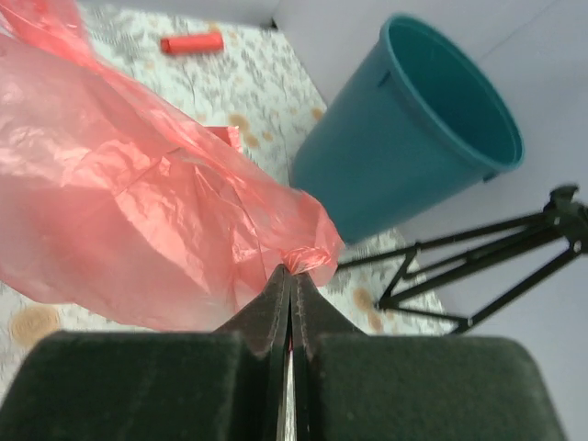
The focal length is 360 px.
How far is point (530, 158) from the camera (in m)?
0.534
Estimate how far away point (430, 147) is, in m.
0.392
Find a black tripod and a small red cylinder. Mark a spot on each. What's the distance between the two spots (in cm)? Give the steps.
Black tripod: at (562, 218), depth ≈ 34.7 cm
Small red cylinder: at (209, 41), depth ≈ 63.6 cm
Offset in the image plane ≈ 52.1 cm
Depth offset = 63.6 − 34.7 = 28.9 cm
Distance = √(offset in the image plane² + depth offset²) = √(52.1² + 28.9²) = 59.6 cm
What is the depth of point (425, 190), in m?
0.448
